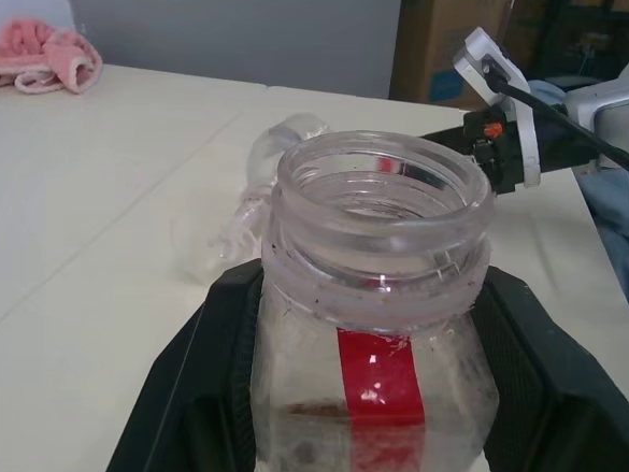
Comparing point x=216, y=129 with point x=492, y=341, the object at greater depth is point x=216, y=129.
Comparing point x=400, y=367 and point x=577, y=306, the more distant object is point x=577, y=306.
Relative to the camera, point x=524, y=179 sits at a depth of 273 mm.
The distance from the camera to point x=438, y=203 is 82 mm.
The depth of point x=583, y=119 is 260 mm.
